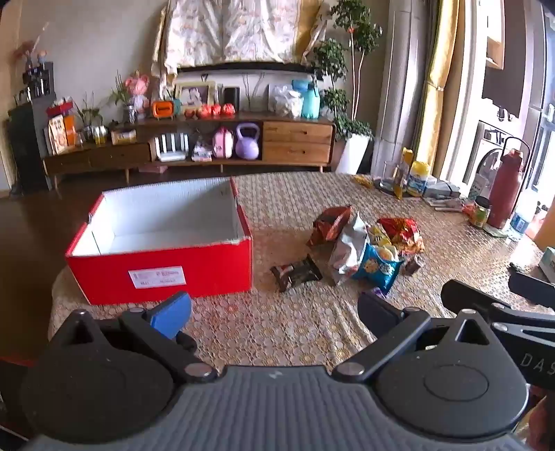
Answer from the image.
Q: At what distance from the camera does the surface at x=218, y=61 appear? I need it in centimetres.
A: Roughly 162.0 cm.
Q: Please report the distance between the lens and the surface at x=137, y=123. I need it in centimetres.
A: Roughly 167.8 cm.
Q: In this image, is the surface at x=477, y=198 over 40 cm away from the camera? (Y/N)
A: Y.
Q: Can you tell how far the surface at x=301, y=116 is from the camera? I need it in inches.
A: Roughly 70.7 in.
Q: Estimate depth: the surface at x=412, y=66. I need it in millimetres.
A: Roughly 1394 mm.
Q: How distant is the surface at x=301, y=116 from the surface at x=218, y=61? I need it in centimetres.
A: Roughly 77.2 cm.
